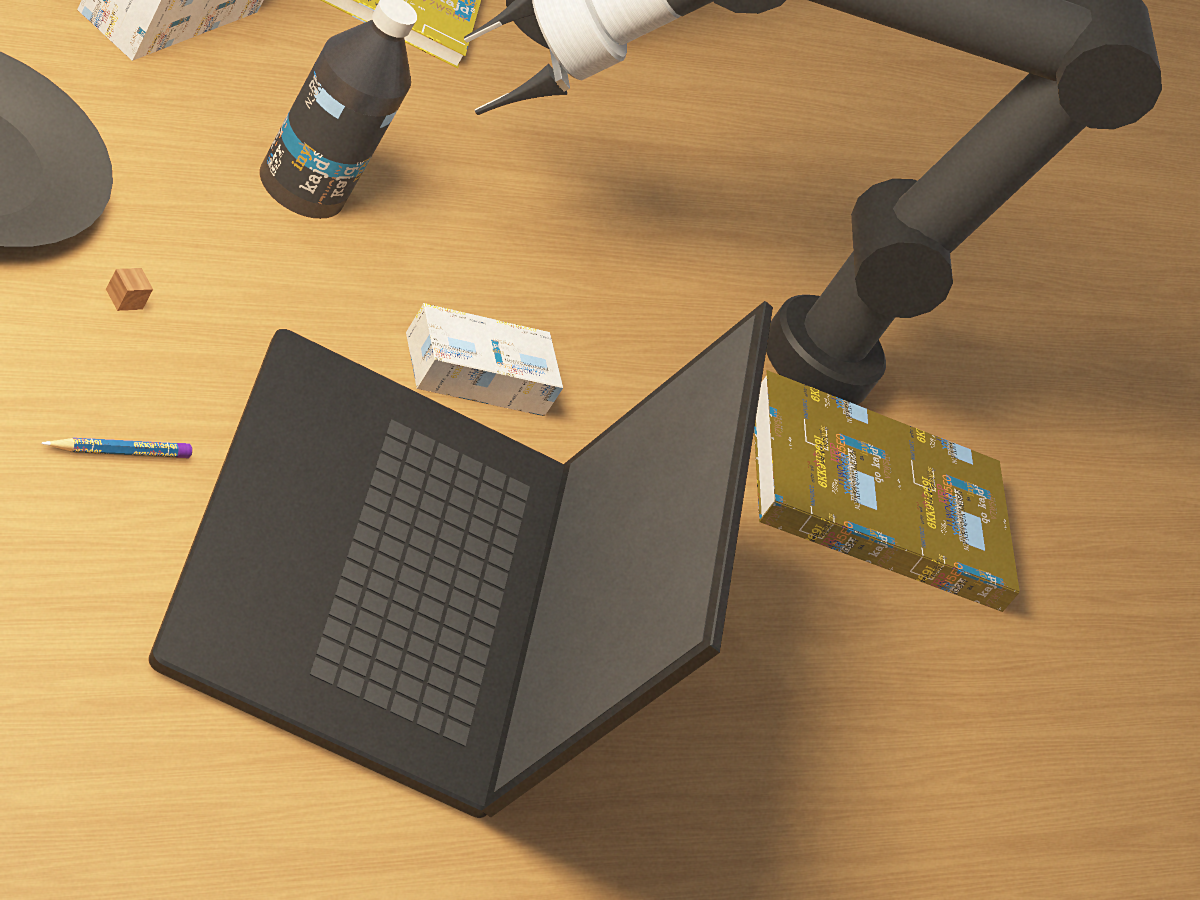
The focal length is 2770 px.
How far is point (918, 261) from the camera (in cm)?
214.7
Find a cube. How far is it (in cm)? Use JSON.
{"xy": [129, 289], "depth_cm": 191.2}
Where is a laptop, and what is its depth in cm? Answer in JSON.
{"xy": [461, 568], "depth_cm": 189.1}
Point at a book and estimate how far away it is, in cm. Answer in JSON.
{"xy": [883, 492], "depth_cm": 215.8}
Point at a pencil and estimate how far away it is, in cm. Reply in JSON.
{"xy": [123, 447], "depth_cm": 182.4}
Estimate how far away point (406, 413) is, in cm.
197.5
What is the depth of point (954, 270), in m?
2.477
